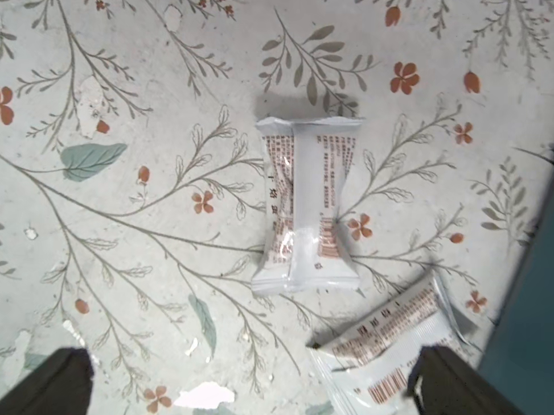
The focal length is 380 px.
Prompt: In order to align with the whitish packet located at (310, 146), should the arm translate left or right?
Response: Right.

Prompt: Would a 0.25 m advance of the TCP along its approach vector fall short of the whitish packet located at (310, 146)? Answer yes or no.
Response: No.

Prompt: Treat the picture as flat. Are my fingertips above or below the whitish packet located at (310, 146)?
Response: Below.

